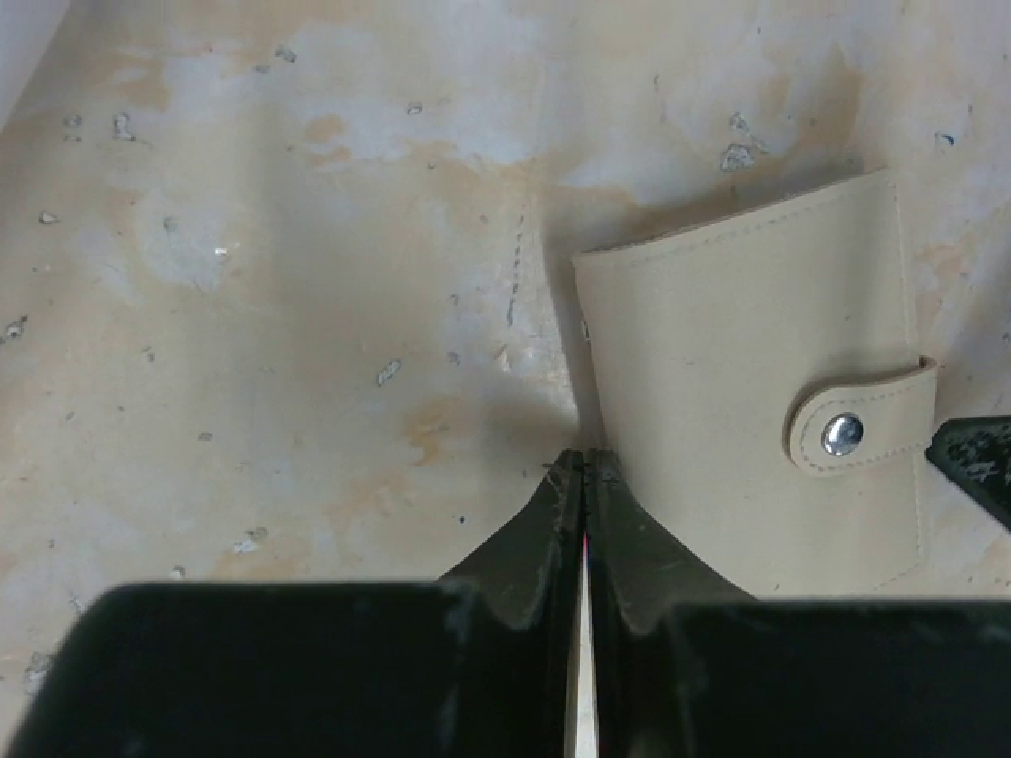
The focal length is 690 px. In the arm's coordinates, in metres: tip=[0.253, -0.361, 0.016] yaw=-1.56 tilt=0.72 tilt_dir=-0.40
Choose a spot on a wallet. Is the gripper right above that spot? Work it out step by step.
Wallet: pixel (755, 363)
Spot straight below the gripper: (575, 460)
Error right in the image ≈ 0.032 m
Error up in the image ≈ 0.024 m
Image right, in the arm's axes = (cos(yaw), sin(yaw)) = (cos(-1.56), sin(-1.56)) = (0.011, -1.000)
Image up, in the arm's axes = (-sin(yaw), cos(yaw)) = (1.000, 0.011)
Move = error right × image right + error up × image up = 0.032 × (0.011, -1.000) + 0.024 × (1.000, 0.011) = (0.024, -0.032) m
Target = tip + move = (0.253, -0.361) + (0.024, -0.032) = (0.277, -0.393) m
Length of the move = √(0.024² + (-0.032)²) = 0.040 m
Lined up (within 0.02 m)? 0.040 ≥ 0.02, so no
